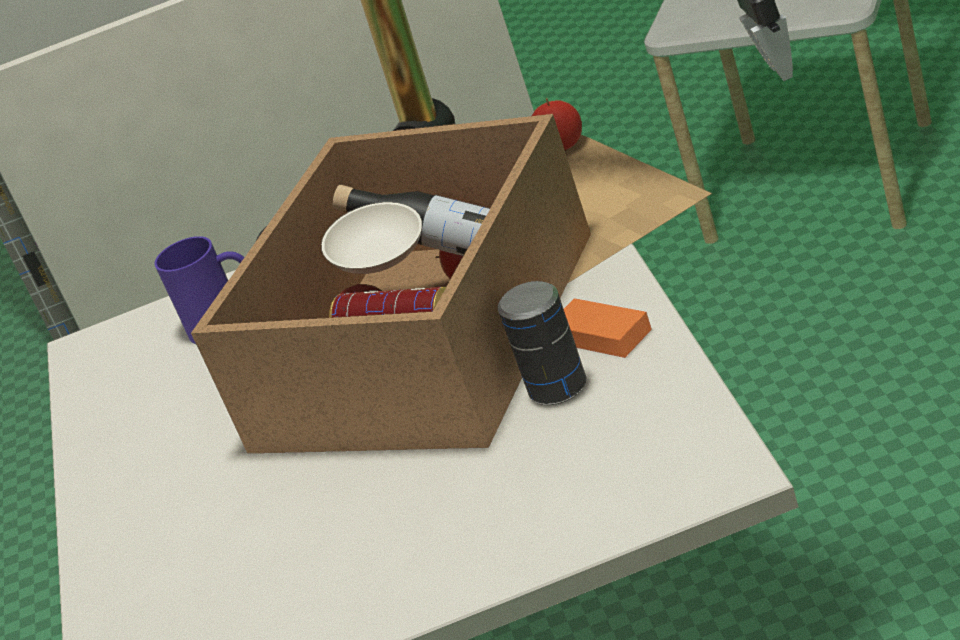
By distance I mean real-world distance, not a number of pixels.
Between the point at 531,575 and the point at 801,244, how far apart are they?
6.592ft

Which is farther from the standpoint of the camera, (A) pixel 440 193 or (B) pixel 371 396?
(A) pixel 440 193

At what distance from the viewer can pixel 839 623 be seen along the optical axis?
279.9 centimetres

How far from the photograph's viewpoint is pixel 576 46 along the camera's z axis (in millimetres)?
4710

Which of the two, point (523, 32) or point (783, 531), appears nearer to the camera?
point (783, 531)

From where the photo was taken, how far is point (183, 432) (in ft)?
7.14

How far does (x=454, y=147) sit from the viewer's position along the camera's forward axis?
223.7cm

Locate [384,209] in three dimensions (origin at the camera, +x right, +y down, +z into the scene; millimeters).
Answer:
(-110, -128, 2158)

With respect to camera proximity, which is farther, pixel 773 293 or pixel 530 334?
pixel 773 293

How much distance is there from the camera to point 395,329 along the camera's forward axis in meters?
1.91

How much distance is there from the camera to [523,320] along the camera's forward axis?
1.94 meters

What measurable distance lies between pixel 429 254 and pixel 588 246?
0.21 metres

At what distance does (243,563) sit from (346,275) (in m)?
0.48

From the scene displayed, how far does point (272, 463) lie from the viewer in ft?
6.79

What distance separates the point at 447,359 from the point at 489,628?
29.0 centimetres

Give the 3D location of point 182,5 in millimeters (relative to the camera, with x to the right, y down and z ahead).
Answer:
(-415, -439, 2607)

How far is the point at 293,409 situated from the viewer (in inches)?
80.03
